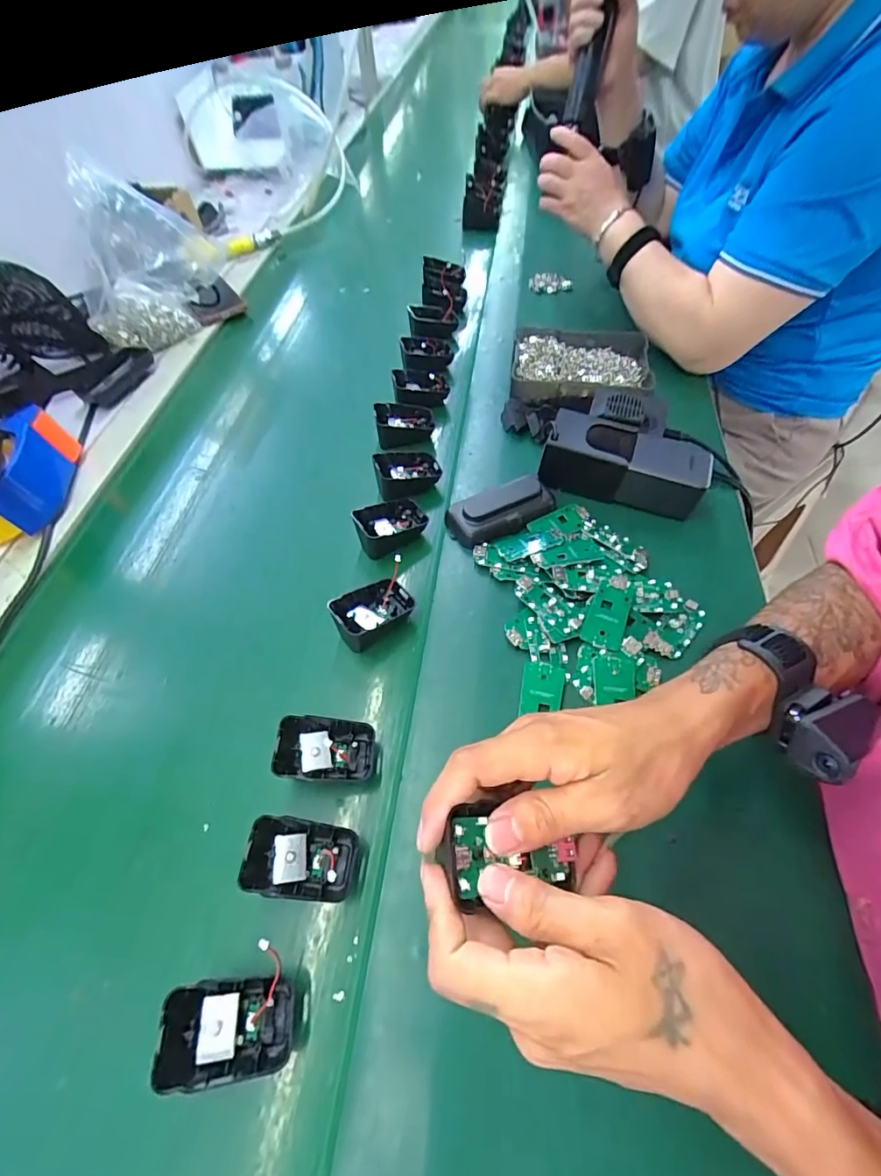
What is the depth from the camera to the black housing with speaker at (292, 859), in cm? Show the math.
Edge pixels: (246, 849), (358, 871)
True span across the line of sight ≈ 7.6 cm
Span in the image = √((358 - 246)² + (871 - 849)²) = 114 px
Focal length ≈ 490 px
Depth = focal length × true span / span in the image = 490 × 7.6 / 114 = 32.7 cm
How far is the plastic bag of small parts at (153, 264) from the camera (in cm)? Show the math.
Edge pixels: (87, 156), (119, 347)
True span across the line of sight ≈ 26.5 cm
Span in the image = √((119 - 87)² + (347 - 156)²) = 194 px
Depth = focal length × true span / span in the image = 490 × 26.5 / 194 = 66.9 cm
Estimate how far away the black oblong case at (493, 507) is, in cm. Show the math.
Edge pixels: (447, 529), (552, 492)
True span across the line of sight ≈ 10.9 cm
Span in the image = √((552 - 447)² + (529 - 492)²) = 111 px
Depth = focal length × true span / span in the image = 490 × 10.9 / 111 = 48.1 cm
